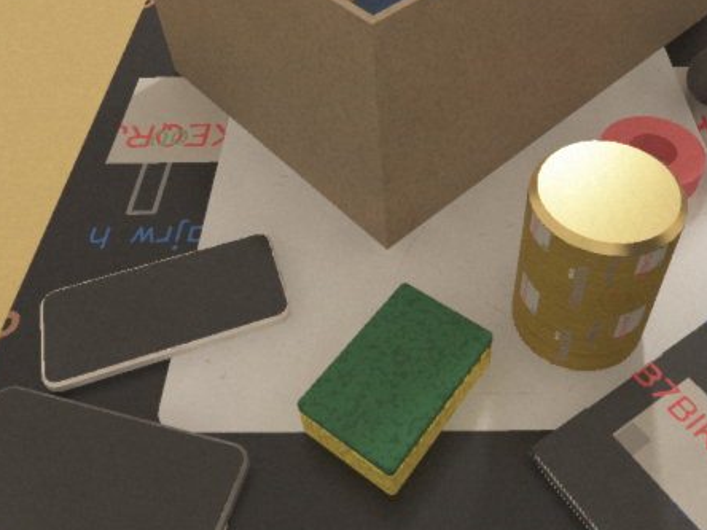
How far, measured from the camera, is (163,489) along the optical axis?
0.383 m

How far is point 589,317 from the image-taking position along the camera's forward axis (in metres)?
0.365

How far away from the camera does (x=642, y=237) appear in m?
0.324

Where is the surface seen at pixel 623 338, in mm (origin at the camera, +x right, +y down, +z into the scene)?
(140, 37, 382)

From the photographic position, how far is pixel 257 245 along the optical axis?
47.1 cm

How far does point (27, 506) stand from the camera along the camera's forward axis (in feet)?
1.258

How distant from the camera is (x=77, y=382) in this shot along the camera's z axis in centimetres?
42.6

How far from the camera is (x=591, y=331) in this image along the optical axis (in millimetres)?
374

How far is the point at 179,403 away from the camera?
0.419 meters

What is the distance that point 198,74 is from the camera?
0.564 m

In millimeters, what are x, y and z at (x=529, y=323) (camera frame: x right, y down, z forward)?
(95, 31, 401)

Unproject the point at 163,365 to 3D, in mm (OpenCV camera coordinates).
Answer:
(-107, 55, 435)
